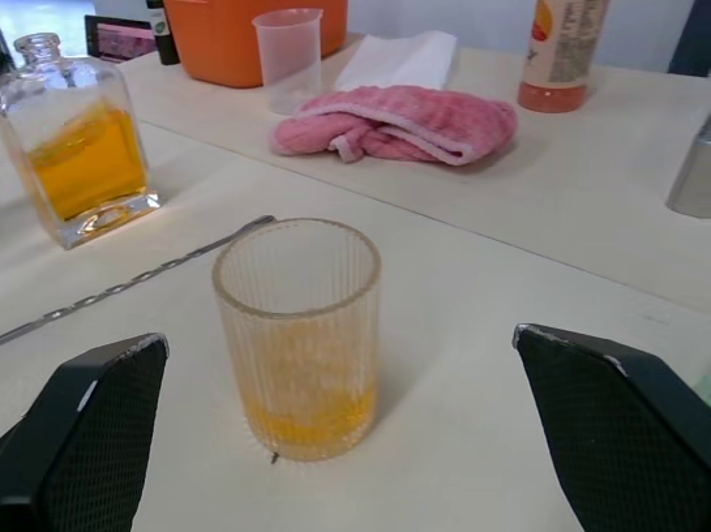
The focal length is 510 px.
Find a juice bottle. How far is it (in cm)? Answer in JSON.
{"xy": [568, 25], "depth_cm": 45.9}
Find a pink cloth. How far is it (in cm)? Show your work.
Pixel: (399, 123)
Endpoints: (282, 122), (516, 127)
Span in the image = sqrt((516 - 282)^2 + (127 - 122)^2) = 234 px
Real span: about 21.3 cm
Depth = focal length * real span / span in the image = 510 * 21.3 / 234 = 46.4 cm
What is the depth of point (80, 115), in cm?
36.9
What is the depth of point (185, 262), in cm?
38.3
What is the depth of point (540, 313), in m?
0.301
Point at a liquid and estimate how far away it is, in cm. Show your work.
Pixel: (89, 166)
Endpoints: (42, 187), (136, 140)
Span in the image = sqrt((136 - 42)^2 + (187 - 140)^2) = 105 px
Real span: about 8.0 cm
Depth = focal length * real span / span in the image = 510 * 8.0 / 105 = 38.9 cm
